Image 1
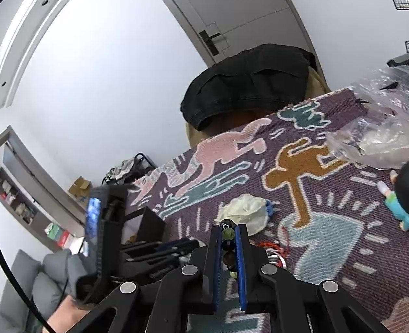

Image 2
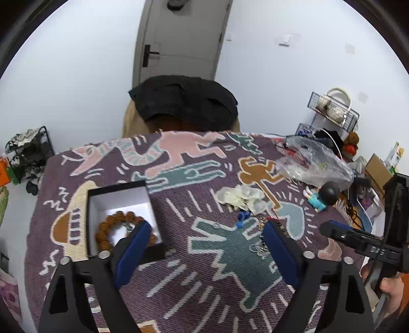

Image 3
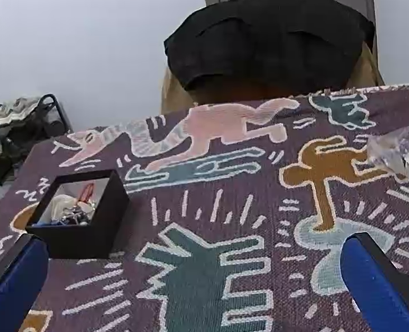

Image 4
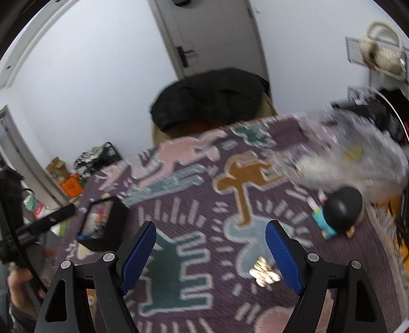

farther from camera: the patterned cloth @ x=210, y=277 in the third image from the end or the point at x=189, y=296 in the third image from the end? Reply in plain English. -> The patterned cloth @ x=210, y=277 in the third image from the end is further.
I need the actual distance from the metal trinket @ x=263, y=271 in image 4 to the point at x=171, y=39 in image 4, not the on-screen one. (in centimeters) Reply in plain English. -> About 171.7 centimetres, straight-line.
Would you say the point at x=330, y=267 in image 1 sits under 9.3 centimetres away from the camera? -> No.
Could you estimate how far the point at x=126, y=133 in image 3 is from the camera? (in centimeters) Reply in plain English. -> Somewhere near 68.3 centimetres.
